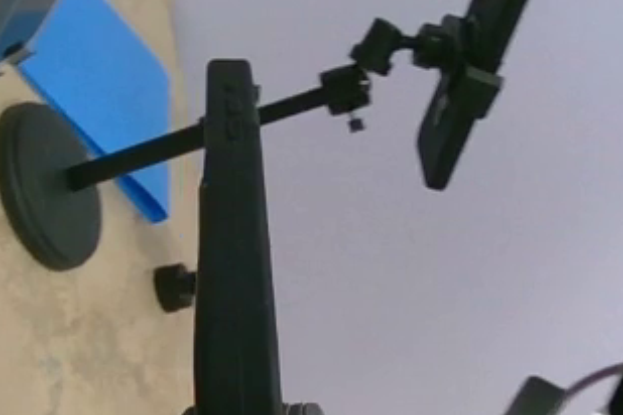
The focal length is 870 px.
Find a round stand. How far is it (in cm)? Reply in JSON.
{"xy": [39, 150], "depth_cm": 54.3}
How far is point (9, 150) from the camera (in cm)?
52.0
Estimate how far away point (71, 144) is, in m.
0.591
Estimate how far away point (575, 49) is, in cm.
87.3
